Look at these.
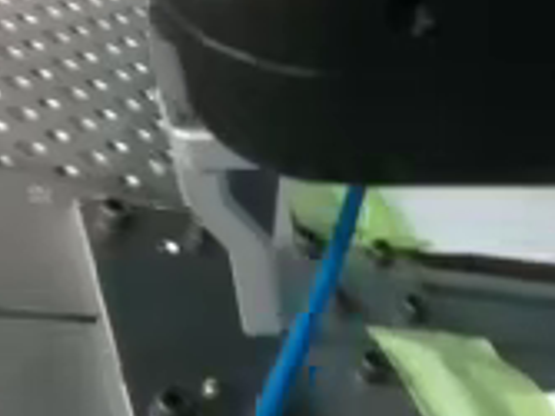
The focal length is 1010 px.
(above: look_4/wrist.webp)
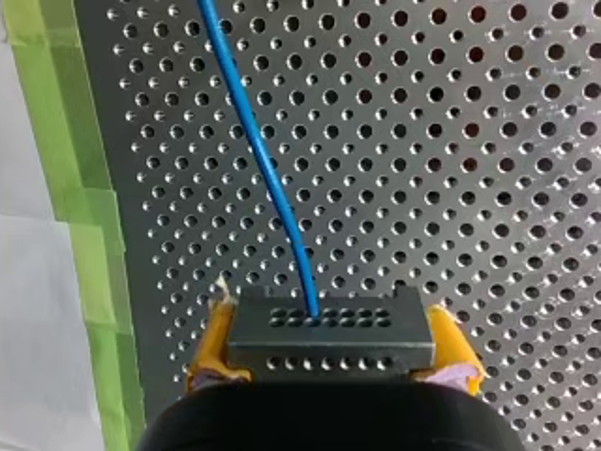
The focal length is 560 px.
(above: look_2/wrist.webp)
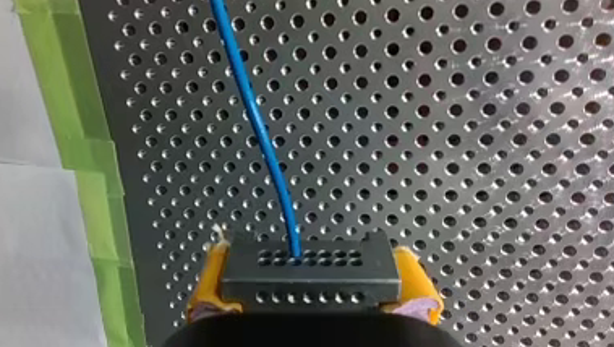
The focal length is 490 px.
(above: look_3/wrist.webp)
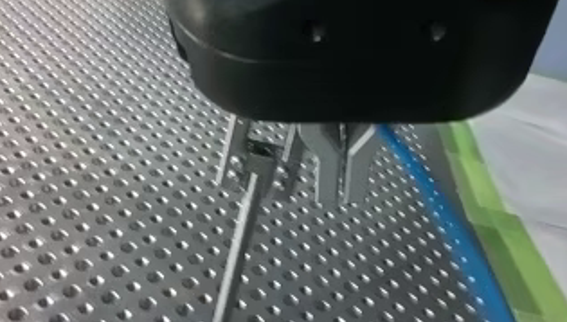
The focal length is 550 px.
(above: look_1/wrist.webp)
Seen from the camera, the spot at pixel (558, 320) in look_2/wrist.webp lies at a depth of 34.9 cm.
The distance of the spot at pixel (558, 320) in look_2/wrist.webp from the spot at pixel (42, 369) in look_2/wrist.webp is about 40.5 cm.
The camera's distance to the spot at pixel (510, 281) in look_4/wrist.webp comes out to 39.9 cm.
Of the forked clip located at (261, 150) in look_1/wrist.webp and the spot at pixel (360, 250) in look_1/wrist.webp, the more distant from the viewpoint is the spot at pixel (360, 250) in look_1/wrist.webp.
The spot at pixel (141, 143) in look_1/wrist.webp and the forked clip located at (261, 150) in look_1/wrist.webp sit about 22.9 cm from each other.
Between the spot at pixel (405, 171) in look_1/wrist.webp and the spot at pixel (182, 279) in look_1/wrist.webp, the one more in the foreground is the spot at pixel (182, 279) in look_1/wrist.webp.
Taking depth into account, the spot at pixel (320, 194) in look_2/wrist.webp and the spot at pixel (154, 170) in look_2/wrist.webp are 11.2 cm apart.
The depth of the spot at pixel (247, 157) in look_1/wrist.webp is 22.2 cm.
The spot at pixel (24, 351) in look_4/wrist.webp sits 26.4 cm from the camera.
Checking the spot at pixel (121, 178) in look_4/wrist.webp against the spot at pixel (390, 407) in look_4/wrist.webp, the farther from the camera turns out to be the spot at pixel (121, 178) in look_4/wrist.webp.
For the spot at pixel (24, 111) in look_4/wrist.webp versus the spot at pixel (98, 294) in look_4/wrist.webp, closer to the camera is the spot at pixel (98, 294) in look_4/wrist.webp.
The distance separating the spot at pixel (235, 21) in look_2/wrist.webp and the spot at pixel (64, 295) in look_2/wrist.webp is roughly 24.8 cm.
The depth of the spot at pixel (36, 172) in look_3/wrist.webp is 40.7 cm.
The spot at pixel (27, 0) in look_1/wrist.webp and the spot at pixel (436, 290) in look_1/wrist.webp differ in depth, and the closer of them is the spot at pixel (436, 290) in look_1/wrist.webp.
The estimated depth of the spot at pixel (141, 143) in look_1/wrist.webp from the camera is 42.8 cm.
